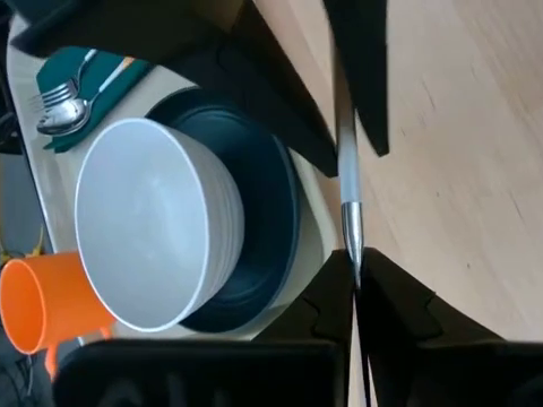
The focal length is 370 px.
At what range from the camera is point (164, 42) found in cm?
8.8

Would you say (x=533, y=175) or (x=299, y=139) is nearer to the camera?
(x=299, y=139)

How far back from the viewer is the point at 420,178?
0.225 m

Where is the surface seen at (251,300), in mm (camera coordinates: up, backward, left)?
(-72, -276, 14)

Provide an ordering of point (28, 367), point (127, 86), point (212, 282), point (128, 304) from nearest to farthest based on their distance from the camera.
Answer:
1. point (212, 282)
2. point (128, 304)
3. point (127, 86)
4. point (28, 367)

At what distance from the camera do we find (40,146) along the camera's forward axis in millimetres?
476

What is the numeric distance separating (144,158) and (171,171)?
22 mm

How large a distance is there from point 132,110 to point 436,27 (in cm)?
30.1

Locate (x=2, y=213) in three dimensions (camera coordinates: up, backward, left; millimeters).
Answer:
(-66, -2631, 1798)

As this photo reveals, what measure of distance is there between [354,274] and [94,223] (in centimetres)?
27.2

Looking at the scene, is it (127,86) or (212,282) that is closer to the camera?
(212,282)

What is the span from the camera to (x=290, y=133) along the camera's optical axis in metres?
0.106

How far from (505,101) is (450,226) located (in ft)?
0.257

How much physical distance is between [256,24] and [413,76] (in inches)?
6.60

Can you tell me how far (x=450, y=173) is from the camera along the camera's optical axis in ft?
0.701

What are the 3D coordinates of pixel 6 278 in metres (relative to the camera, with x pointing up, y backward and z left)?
(-0.071, -0.365, 0.247)

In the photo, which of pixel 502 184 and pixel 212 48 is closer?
pixel 212 48

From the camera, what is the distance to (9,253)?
2.599m

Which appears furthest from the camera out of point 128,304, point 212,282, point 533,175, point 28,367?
point 28,367

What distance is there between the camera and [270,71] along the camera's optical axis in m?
0.095

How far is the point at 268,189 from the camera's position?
0.887 feet

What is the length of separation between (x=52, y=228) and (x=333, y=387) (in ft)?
1.623

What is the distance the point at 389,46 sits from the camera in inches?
9.17
